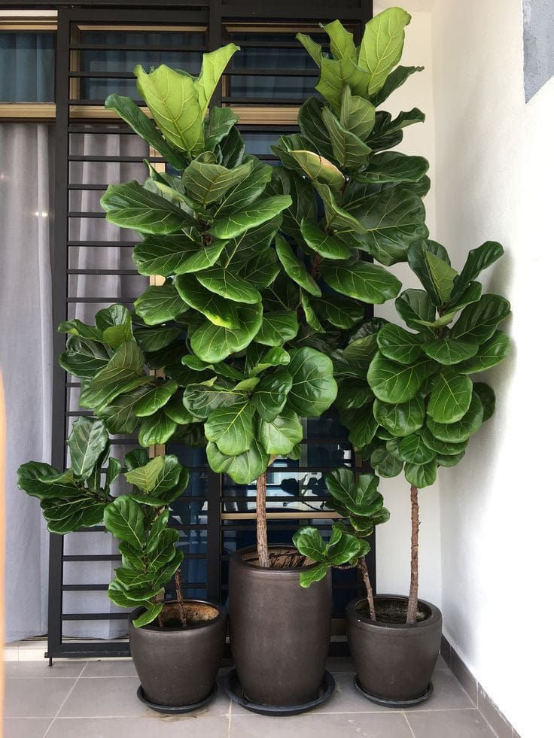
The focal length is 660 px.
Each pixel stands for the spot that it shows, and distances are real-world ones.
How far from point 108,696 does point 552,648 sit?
1.69 m

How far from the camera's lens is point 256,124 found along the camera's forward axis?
10.1 feet

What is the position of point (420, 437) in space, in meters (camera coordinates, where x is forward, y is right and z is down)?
(2.35, 0.51, 0.24)

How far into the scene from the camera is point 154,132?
2.18 m

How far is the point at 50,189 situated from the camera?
313cm

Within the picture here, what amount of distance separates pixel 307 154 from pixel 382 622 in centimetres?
175

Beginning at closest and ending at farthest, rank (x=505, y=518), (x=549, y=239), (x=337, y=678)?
(x=549, y=239), (x=505, y=518), (x=337, y=678)

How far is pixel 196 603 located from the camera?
2.71 meters

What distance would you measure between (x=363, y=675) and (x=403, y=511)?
788 millimetres

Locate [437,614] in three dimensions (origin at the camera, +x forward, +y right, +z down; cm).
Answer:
(255, 62, 94)

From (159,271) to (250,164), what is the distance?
451 mm

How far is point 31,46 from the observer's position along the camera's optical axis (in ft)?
10.3

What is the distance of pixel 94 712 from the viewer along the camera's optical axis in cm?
250

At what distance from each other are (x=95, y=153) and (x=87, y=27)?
0.58 meters

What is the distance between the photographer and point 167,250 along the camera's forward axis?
7.30ft

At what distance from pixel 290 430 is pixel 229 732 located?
3.64 feet

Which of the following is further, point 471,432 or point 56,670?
point 56,670

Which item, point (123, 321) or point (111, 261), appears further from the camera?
point (111, 261)

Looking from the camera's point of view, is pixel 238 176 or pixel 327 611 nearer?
pixel 238 176

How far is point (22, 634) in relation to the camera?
3.10m

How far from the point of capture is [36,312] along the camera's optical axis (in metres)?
3.13

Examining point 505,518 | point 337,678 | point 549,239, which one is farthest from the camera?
point 337,678

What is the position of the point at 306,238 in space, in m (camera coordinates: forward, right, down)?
(2.19, 0.10, -0.43)
